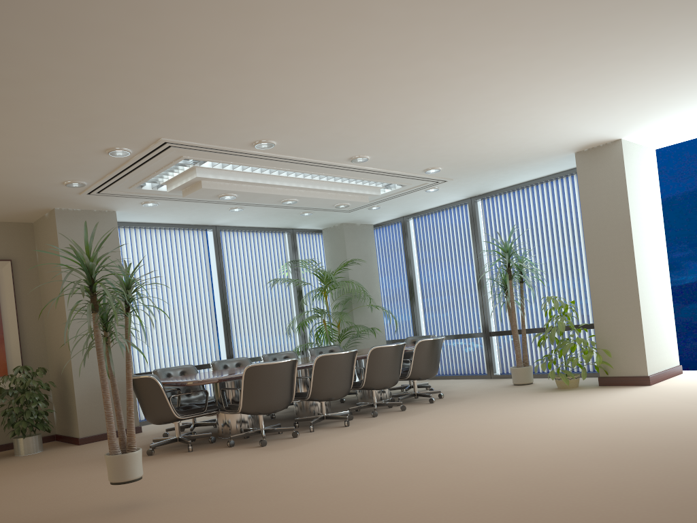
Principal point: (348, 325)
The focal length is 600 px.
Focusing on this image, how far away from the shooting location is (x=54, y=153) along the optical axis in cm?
564

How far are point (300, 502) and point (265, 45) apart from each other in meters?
3.04

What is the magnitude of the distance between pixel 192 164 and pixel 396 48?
3.04 meters

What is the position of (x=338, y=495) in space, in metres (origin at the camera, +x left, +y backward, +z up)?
(0.07, -4.03, -1.14)

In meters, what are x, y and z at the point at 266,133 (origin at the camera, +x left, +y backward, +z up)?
(0.78, -5.74, 1.83)

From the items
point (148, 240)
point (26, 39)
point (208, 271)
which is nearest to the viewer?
point (26, 39)

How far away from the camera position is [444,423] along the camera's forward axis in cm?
628

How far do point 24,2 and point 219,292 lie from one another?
22.5 ft

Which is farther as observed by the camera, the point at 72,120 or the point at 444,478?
the point at 72,120

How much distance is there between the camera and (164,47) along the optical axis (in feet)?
12.7

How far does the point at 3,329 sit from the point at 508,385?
704 cm

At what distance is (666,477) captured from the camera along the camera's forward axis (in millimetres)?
3638

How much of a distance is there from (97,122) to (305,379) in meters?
3.92

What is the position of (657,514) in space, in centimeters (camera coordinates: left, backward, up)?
(-156, -304, -96)

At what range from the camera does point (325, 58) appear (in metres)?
4.28

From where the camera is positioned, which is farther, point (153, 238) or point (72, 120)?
point (153, 238)

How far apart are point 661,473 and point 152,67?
14.0ft

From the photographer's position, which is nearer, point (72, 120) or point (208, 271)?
point (72, 120)

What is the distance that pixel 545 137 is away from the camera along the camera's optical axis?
6919 mm

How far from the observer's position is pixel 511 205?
9.64 meters

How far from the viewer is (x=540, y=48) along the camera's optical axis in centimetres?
452

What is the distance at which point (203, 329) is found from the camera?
9856 millimetres

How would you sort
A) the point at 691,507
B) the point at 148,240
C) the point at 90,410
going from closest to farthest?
the point at 691,507
the point at 90,410
the point at 148,240
